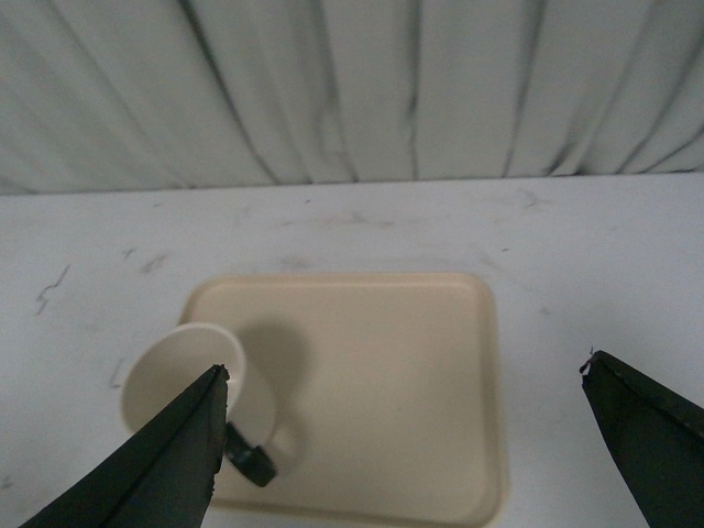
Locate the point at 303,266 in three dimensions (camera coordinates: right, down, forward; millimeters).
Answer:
(-53, -3, 473)

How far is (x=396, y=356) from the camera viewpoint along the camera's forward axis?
0.387 metres

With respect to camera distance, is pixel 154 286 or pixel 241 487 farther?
pixel 154 286

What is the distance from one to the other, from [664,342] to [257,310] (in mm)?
365

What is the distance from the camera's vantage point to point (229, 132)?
0.478 metres

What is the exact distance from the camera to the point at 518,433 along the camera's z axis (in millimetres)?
332

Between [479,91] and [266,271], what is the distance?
0.910 feet

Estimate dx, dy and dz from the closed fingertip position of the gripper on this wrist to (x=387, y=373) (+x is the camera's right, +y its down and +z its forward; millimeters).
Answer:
(22, 68, 278)

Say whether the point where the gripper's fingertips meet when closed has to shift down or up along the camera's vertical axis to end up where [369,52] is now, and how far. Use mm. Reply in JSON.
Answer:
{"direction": "up", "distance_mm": 207}

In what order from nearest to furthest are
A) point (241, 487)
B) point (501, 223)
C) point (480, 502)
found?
point (480, 502) < point (241, 487) < point (501, 223)

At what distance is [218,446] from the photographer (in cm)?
9.6

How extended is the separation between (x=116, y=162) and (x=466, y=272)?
1.476 feet

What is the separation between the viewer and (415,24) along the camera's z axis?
0.351 meters

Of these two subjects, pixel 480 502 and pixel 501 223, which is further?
pixel 501 223

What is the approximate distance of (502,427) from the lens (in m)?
0.336

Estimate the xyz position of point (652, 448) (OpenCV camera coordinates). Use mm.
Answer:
(54, 32, 77)

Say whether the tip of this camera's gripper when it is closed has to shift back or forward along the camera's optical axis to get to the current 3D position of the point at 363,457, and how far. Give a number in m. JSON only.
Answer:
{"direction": "forward", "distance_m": 0.238}

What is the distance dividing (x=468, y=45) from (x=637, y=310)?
10.62 inches

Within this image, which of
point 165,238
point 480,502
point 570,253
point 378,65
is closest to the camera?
point 480,502

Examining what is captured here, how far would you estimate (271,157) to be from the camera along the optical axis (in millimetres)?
515

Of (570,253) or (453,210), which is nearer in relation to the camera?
(570,253)

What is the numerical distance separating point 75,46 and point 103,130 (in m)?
0.111

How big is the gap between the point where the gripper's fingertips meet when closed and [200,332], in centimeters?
26.9

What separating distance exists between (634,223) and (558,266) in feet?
0.318

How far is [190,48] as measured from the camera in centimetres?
39.5

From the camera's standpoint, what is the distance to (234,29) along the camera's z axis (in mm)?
378

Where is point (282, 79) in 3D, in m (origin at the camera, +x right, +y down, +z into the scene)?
(-0.064, -0.173, 0.399)
